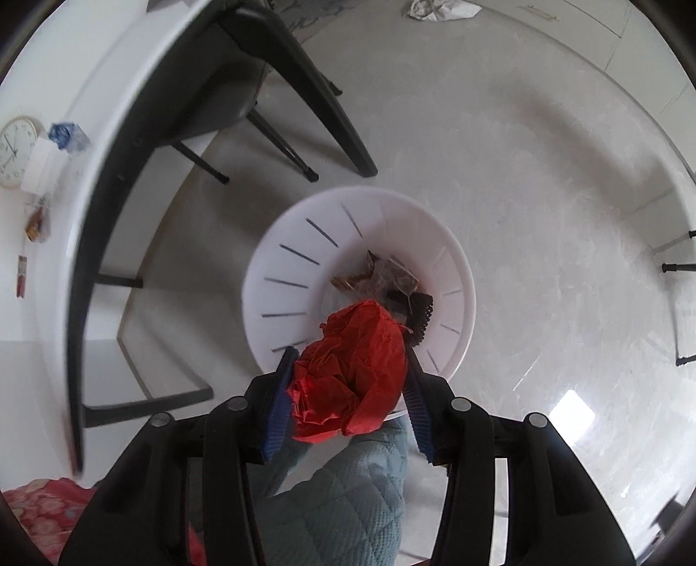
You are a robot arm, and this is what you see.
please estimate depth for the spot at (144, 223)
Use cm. 105.2 cm
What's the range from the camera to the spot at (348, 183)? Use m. 0.858 m
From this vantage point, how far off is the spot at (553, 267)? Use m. 0.629 m
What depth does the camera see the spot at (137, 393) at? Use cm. 109.8 cm
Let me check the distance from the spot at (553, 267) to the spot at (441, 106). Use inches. 26.3 in
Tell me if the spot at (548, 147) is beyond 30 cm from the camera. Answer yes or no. Yes
